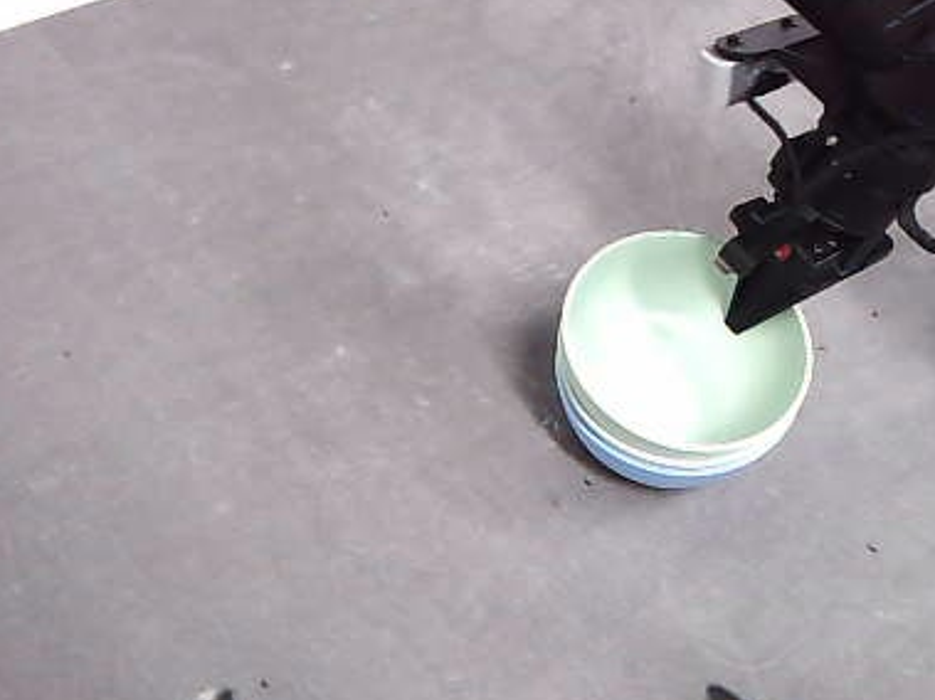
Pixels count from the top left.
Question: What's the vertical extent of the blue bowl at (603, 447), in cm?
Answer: 4.5

